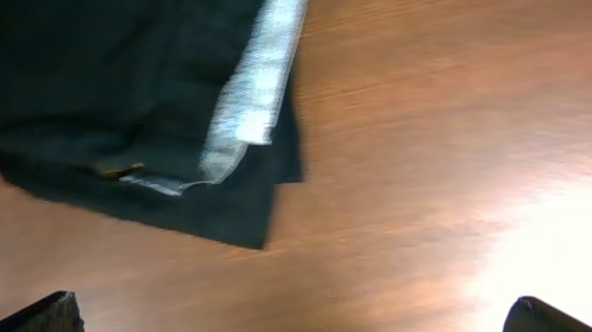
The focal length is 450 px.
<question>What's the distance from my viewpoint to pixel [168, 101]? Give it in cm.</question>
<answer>33.4cm from the camera.</answer>
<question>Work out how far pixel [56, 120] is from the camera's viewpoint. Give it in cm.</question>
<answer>About 33.8cm.</answer>
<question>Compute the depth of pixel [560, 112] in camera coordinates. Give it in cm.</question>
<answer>About 32.0cm.</answer>
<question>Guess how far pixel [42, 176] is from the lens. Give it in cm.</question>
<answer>Pixel [42, 176] sits about 34.8cm away.</answer>
